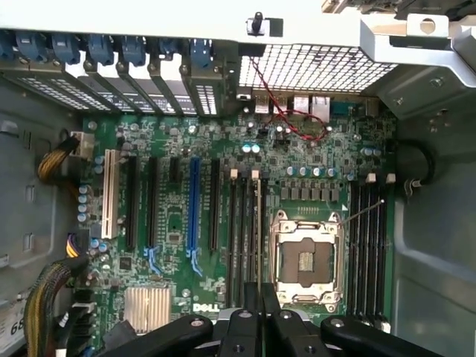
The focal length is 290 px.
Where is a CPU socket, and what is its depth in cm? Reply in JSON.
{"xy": [308, 254], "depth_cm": 30.0}
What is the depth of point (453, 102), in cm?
19.8
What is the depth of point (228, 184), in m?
0.299
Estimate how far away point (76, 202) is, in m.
0.294
